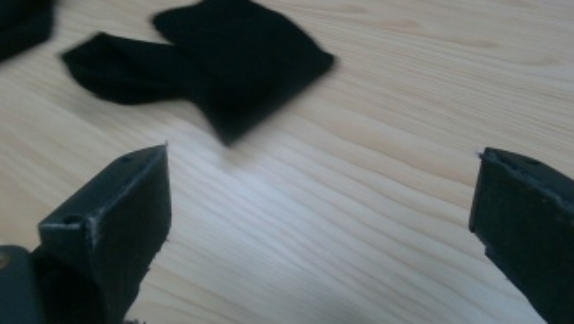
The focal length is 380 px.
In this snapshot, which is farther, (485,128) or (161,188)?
(485,128)

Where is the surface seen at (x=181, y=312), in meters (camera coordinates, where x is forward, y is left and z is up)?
(0.137, 0.038, -0.054)

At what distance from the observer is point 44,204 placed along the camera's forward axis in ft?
0.552

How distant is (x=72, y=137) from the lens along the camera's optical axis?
193 millimetres

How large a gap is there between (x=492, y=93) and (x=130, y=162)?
0.191 metres

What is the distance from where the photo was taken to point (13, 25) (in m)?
0.236

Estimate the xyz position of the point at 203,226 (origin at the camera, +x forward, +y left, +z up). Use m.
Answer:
(0.159, 0.035, -0.027)

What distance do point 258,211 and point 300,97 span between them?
0.073 meters

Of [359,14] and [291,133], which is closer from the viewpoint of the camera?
[291,133]

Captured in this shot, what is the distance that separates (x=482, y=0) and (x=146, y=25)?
23.4cm

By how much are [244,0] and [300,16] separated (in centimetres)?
4.0

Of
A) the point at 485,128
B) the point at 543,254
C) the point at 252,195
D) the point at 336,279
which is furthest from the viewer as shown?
the point at 485,128

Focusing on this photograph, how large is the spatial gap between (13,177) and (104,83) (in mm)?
63

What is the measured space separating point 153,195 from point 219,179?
0.288 feet

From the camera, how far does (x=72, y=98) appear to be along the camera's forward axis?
0.212 meters

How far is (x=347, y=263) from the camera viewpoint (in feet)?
0.482

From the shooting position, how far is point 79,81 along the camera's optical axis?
0.654 feet

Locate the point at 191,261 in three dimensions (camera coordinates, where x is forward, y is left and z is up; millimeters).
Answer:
(150, 37, -39)

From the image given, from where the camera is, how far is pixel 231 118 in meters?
0.188

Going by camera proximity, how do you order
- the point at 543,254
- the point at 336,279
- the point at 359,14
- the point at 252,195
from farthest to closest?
the point at 359,14 → the point at 252,195 → the point at 336,279 → the point at 543,254

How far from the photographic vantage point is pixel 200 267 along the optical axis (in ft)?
0.486

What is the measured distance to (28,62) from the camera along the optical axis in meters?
0.236
